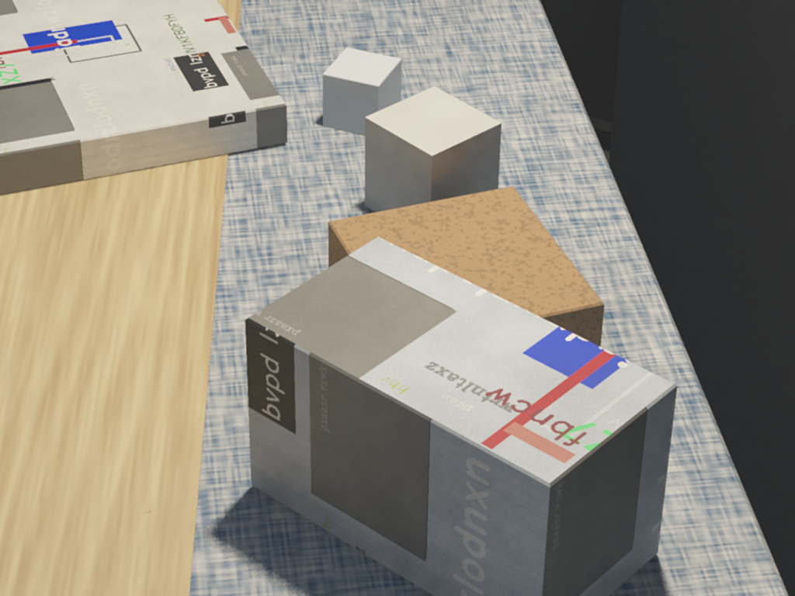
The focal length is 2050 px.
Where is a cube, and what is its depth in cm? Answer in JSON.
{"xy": [359, 88], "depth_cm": 90.9}
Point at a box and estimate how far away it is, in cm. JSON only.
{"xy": [456, 431], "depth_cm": 63.5}
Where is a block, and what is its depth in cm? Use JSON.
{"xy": [428, 151], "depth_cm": 82.8}
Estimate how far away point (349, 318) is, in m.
0.683
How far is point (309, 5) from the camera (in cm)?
102.5
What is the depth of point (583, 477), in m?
0.630
